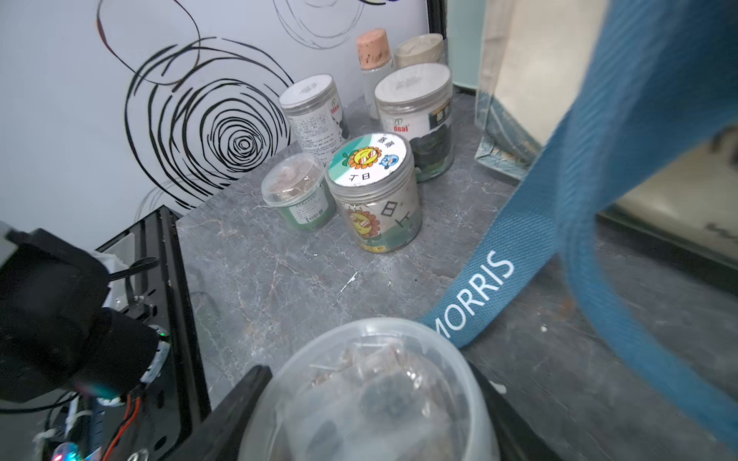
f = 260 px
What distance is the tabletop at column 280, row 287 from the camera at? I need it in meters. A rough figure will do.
From the viewpoint of this photo, the tabletop at column 280, row 287 is 0.29 meters away.
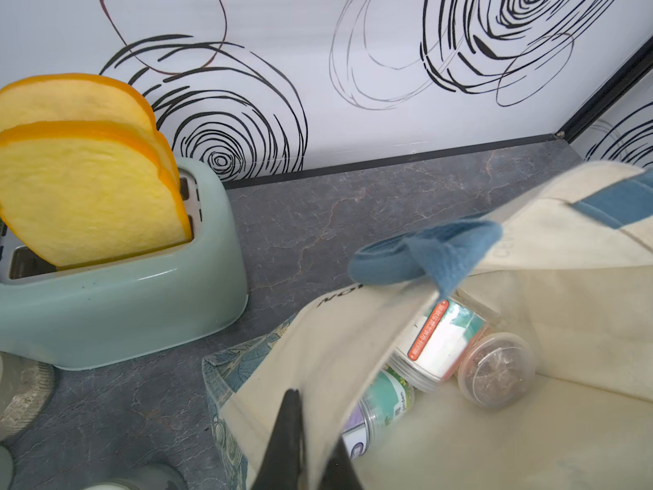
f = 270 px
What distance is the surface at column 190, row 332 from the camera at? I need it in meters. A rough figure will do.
From the viewpoint of this photo, the surface at column 190, row 332 is 0.29 meters away.
